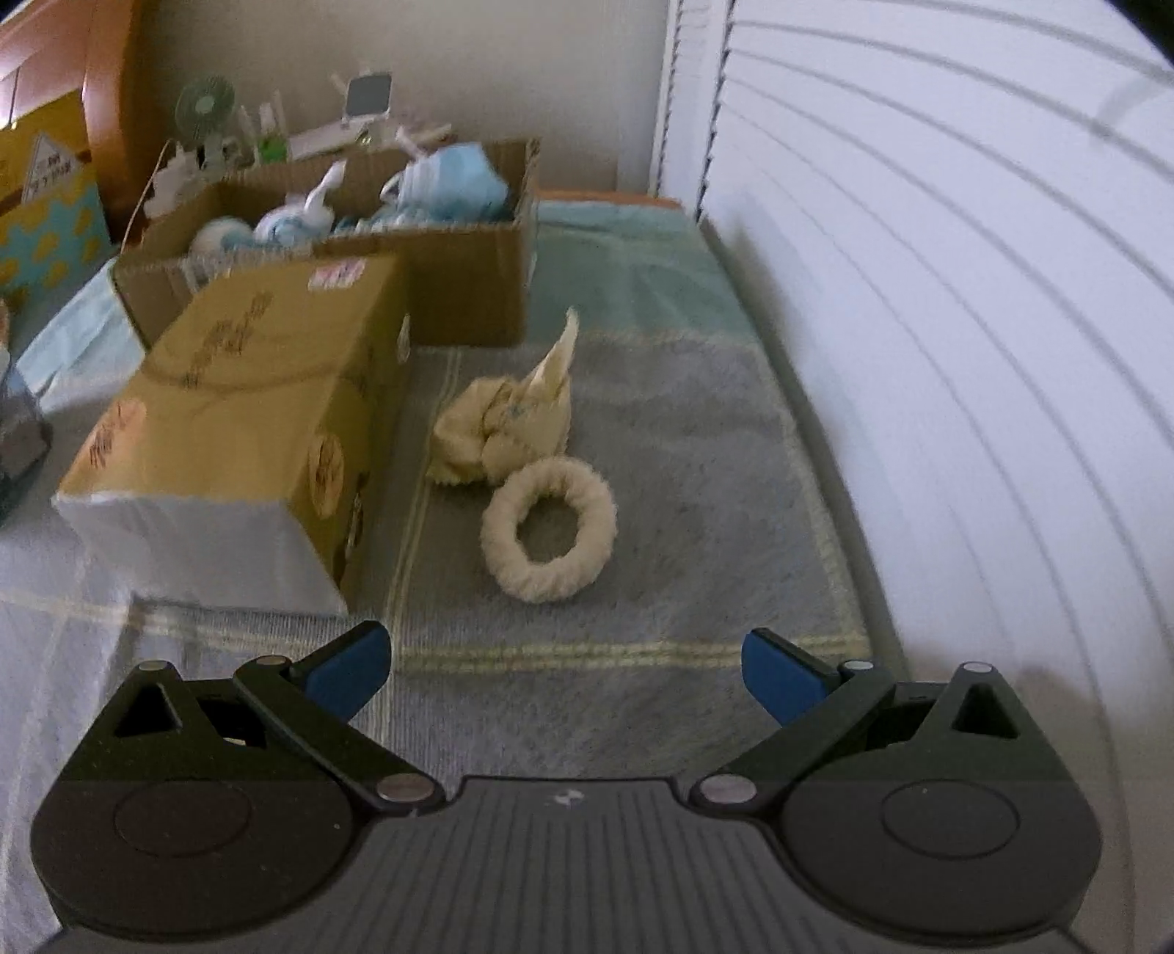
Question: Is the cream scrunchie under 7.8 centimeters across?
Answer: yes

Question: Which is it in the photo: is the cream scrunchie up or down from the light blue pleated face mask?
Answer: down

